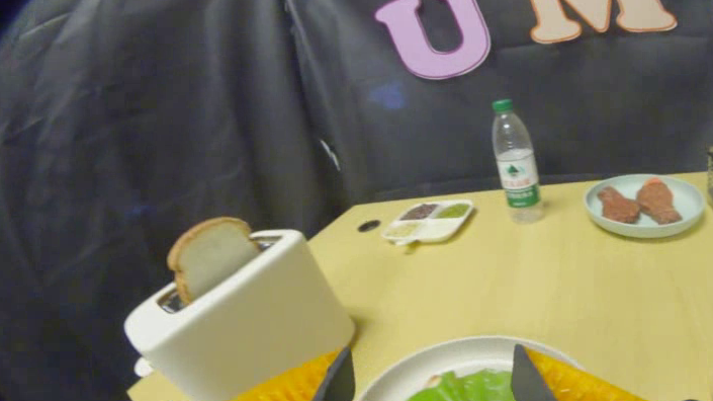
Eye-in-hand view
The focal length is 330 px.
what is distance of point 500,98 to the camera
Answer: about 31.0 in
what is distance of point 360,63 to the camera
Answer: about 38.9 in
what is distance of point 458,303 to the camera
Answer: about 15.7 in
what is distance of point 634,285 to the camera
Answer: about 10.9 in
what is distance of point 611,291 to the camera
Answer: about 11.4 in
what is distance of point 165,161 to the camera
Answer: about 30.7 in
